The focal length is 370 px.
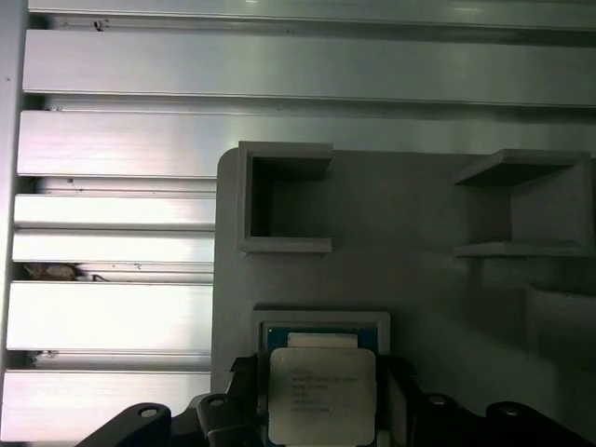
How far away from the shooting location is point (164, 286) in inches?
6.62

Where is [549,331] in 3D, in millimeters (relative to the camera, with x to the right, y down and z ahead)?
(107, 44, 154)

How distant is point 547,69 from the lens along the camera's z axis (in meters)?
0.18

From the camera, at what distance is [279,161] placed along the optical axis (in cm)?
13.6

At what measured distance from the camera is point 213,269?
0.17 m

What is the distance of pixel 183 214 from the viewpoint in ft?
0.56

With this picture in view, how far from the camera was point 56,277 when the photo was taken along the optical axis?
171 millimetres

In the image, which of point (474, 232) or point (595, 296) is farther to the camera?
point (474, 232)

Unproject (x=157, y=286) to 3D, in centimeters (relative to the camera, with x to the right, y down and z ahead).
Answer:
(-6.4, 2.7, 16.8)

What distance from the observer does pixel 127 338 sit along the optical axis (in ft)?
0.55

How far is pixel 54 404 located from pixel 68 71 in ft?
0.51

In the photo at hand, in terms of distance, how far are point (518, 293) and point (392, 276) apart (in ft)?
0.19

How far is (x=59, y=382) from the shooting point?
16.4cm

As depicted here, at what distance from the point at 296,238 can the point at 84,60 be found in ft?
0.46

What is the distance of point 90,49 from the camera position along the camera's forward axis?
0.17 meters

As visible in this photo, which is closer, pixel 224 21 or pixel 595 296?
pixel 595 296

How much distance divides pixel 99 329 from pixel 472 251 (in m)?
0.17

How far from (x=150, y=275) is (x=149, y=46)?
0.11 m

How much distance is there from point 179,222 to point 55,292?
0.07m

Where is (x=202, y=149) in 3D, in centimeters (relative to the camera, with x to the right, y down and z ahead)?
(-4.5, -3.7, 17.3)

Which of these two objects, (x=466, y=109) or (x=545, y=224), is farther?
(x=466, y=109)
